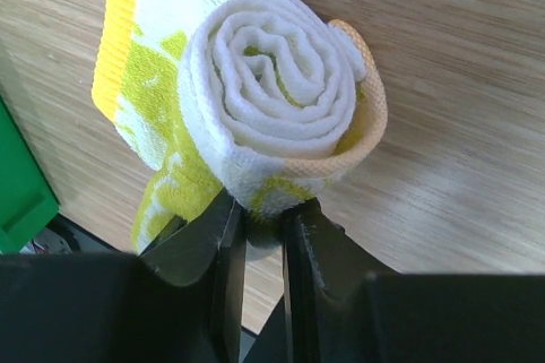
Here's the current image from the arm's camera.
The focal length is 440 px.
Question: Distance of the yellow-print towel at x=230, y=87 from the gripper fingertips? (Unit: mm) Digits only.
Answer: 50

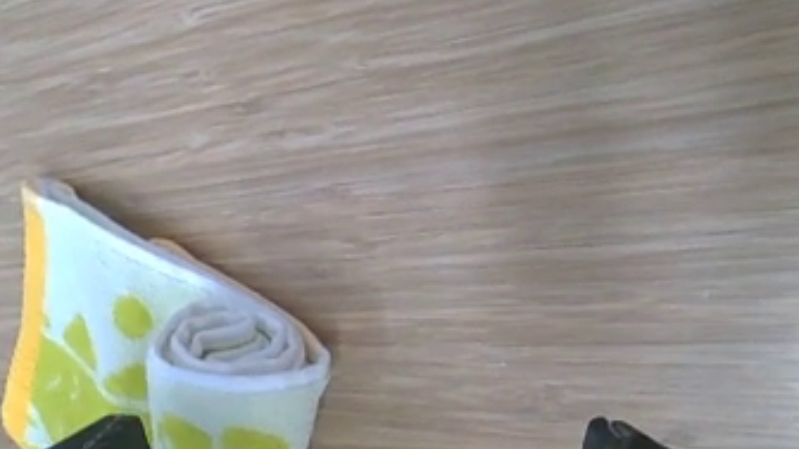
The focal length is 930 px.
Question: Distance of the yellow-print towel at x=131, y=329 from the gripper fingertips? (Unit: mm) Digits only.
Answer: 186

